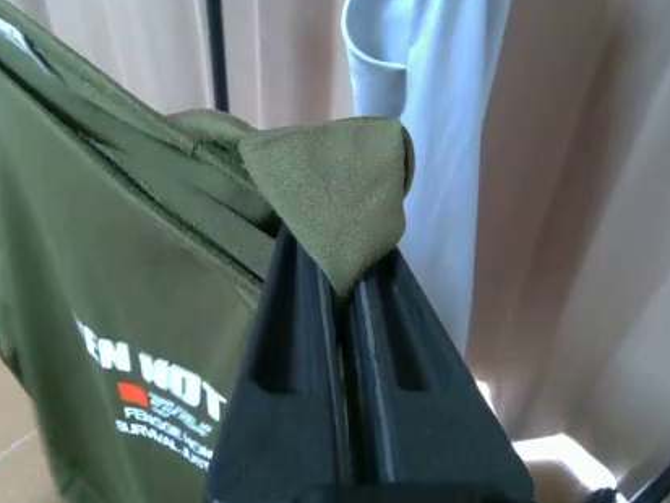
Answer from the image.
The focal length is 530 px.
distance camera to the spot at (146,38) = 1001mm
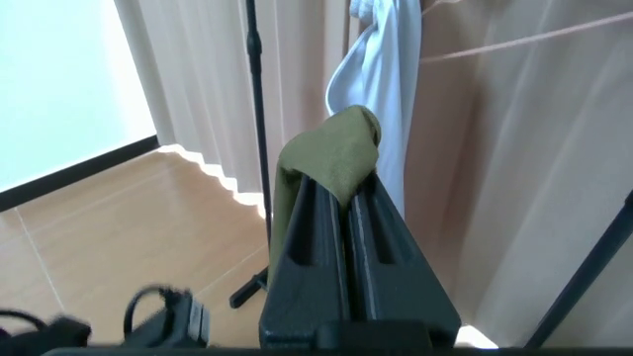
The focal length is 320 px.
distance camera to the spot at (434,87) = 661mm
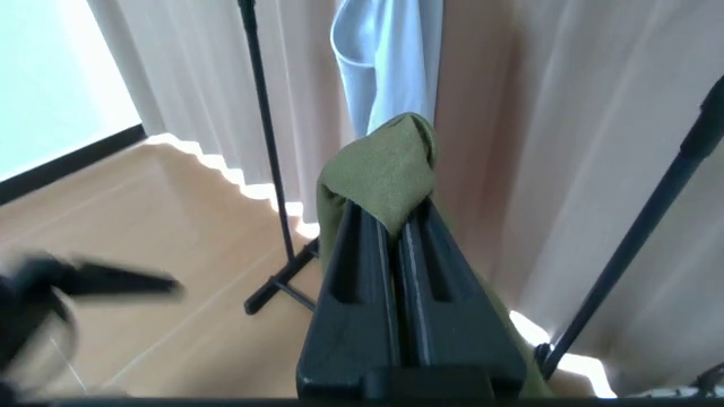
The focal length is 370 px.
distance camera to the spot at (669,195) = 417mm
